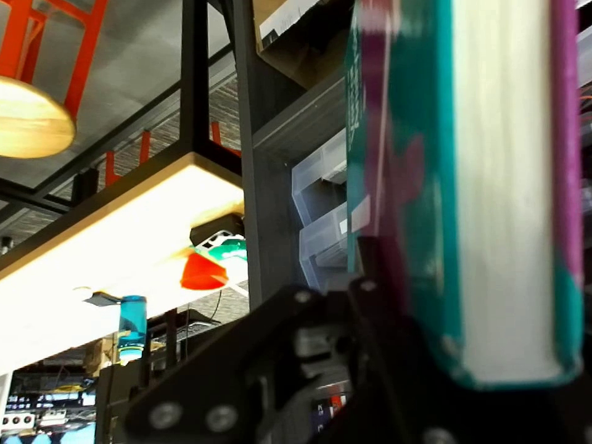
What's the depth of the spot at (507,127) in this frame?
62 millimetres.
What's the depth of the book at (506,184) in this frame?
62 millimetres.
What's the depth of the spot at (30,154) in this frame?
1441 millimetres.
What's the depth of the spot at (312,168) in this frame?
742 millimetres.
